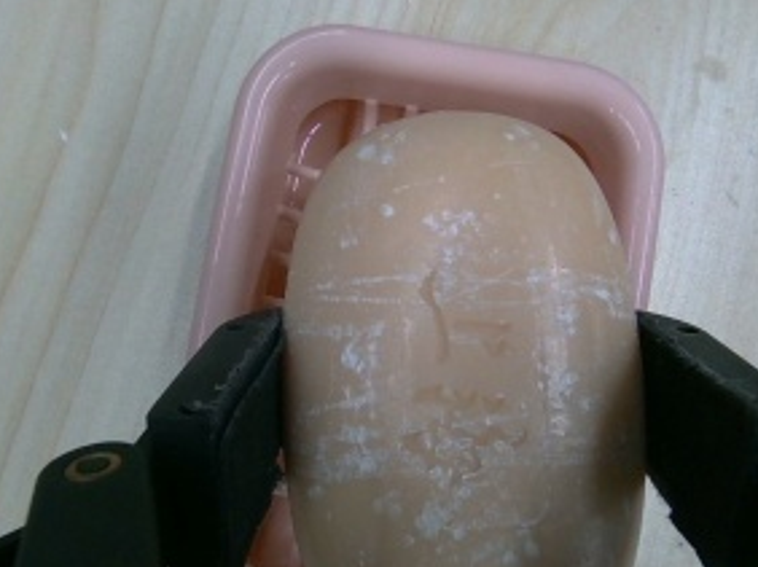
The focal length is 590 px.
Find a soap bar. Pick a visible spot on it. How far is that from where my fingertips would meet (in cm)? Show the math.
Where the fingertips would meet: at (453, 353), depth ~ 11.4 cm
Soap bar: at (463, 428), depth ~ 7.5 cm
Forward = object depth - fingertip depth = 7.5 - 11.4 = -3.9 cm
Right of the fingertips ~ -0.2 cm
Down from the fingertips ~ 0.7 cm
Distance = sqrt(forward**2 + right**2 + down**2) = sqrt((-3.9)**2 + (-0.2)**2 + 0.7**2) = 4.0 cm
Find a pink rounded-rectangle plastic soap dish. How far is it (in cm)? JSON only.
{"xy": [345, 79], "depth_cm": 12.3}
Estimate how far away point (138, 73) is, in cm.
14.7
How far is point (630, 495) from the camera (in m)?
0.08
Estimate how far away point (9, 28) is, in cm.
14.8
